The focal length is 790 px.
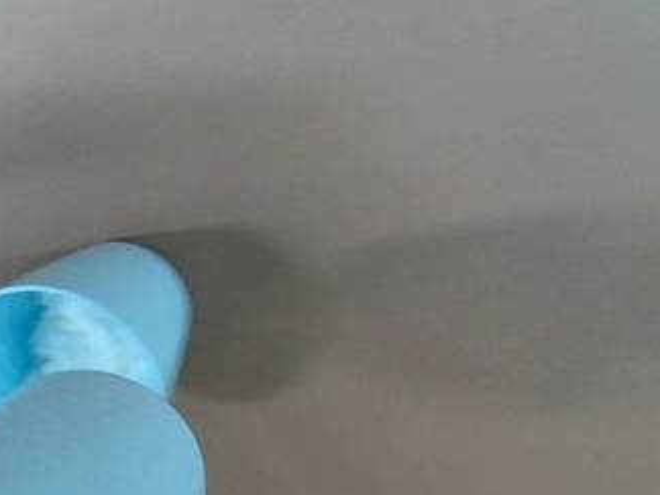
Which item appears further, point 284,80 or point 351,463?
point 351,463

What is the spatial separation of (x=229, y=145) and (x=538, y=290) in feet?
0.429

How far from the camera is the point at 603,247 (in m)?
0.305

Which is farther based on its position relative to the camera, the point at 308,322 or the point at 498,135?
the point at 308,322

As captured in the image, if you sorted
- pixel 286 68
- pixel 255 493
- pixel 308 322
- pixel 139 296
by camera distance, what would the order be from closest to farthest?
1. pixel 139 296
2. pixel 286 68
3. pixel 308 322
4. pixel 255 493

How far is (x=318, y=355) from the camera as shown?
1.068 ft

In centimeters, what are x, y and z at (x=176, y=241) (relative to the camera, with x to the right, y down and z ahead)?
(-6.2, -0.2, 31.5)

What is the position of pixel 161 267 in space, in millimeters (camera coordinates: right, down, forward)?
(-67, 8, 310)

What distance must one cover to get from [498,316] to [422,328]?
0.029m

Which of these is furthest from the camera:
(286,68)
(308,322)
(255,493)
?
(255,493)

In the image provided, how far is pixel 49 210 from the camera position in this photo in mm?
315

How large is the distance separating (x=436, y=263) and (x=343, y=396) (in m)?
0.069

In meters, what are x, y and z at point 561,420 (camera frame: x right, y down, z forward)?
(0.093, 0.071, 0.327)

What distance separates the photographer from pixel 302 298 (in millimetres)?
319

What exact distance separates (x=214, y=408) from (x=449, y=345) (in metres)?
0.103

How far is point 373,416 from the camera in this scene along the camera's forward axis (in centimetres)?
33.2

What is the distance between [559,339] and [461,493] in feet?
0.265

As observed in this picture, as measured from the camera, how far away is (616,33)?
283 millimetres

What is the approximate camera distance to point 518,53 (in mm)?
287

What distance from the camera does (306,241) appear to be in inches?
12.28

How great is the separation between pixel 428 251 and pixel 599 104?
3.08 inches

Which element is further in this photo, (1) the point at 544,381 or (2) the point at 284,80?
(1) the point at 544,381

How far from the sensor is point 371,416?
0.332 m
